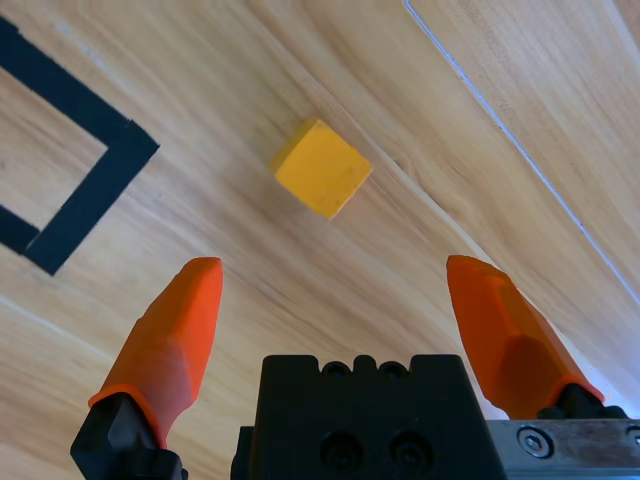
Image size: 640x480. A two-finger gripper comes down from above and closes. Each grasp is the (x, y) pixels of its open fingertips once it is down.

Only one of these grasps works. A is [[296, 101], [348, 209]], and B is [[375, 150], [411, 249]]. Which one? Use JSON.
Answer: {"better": "A", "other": "slips"}

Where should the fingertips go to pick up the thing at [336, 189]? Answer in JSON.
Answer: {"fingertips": [[283, 211], [352, 125]]}

